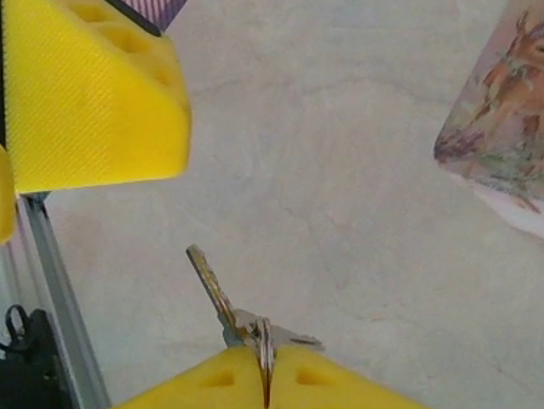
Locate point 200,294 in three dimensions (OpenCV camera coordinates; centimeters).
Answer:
(-5.9, 7.3, 46.3)

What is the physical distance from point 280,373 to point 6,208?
0.147 feet

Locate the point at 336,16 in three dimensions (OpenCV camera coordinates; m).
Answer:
(0.055, -0.161, 0.476)

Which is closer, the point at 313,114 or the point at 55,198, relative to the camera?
the point at 313,114

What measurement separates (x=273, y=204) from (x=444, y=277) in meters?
0.155

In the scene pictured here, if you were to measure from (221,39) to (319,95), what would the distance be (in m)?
0.174

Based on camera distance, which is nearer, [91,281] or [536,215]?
[536,215]

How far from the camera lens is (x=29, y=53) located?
13.0 cm

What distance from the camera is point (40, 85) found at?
131 millimetres

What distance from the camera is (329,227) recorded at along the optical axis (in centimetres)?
40.3

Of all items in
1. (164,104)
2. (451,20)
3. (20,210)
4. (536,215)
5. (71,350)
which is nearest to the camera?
(164,104)

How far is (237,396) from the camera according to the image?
2.98 inches

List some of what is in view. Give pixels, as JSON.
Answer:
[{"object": "tiny dull-metal key", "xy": [214, 283]}]

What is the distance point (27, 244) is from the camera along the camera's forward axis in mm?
691

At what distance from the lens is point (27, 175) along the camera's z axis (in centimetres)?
14.2

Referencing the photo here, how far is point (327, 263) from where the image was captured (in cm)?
39.2

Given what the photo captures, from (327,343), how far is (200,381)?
30.1 cm

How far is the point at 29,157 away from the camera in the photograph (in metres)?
0.140
